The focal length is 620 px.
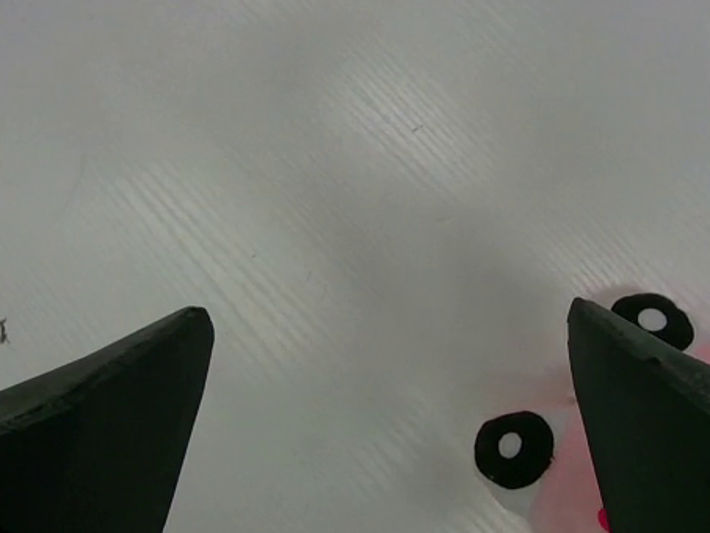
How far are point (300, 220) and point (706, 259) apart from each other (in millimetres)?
177

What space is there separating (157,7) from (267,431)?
0.692 ft

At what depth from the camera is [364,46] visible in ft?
0.921

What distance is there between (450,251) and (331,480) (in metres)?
0.115

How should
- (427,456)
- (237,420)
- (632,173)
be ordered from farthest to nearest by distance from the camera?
(237,420), (427,456), (632,173)

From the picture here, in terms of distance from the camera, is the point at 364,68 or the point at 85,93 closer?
the point at 364,68

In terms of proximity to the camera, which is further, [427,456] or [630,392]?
[427,456]

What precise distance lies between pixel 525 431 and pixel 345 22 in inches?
7.65

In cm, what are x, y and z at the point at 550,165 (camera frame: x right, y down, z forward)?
(8.5, -4.4, 26.0)

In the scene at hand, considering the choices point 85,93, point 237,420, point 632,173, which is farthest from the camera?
point 85,93

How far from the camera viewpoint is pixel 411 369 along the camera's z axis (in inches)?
10.80

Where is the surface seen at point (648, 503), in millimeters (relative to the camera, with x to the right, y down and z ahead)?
(48, 39, 98)

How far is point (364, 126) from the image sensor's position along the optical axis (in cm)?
28.0

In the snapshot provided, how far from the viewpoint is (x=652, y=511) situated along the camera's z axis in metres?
0.097

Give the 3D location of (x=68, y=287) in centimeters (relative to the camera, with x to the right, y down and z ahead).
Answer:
(-14.0, 1.0, 31.5)

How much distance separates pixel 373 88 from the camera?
279 mm

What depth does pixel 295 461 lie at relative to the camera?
11.29 inches

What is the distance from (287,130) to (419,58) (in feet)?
0.226

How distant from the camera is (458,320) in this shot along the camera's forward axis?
27.0 cm

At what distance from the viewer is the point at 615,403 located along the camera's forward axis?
0.370 feet

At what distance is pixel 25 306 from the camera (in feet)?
1.053

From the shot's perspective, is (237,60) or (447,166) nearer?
(447,166)
